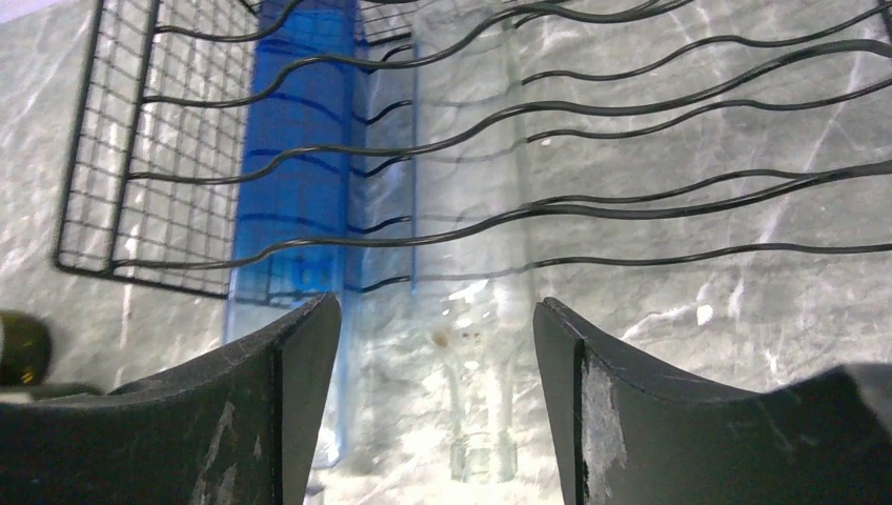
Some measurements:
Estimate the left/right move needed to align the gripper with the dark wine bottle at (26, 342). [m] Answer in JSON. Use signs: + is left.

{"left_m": 0.327}

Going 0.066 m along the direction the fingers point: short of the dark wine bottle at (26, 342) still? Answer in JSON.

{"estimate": true}

